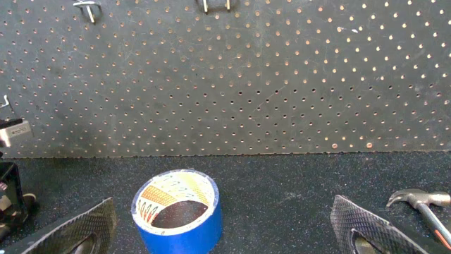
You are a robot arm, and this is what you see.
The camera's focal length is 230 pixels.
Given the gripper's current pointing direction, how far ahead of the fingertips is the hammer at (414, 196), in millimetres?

127

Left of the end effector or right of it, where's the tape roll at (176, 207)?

left

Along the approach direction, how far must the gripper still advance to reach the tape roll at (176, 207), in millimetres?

136

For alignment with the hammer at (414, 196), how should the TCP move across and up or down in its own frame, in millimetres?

right by 217 and down by 120

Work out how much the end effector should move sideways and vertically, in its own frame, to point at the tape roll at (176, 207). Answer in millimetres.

left by 64 and down by 153

